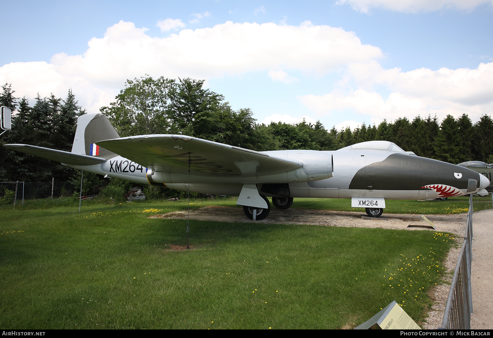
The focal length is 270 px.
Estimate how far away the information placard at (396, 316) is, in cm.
238.9
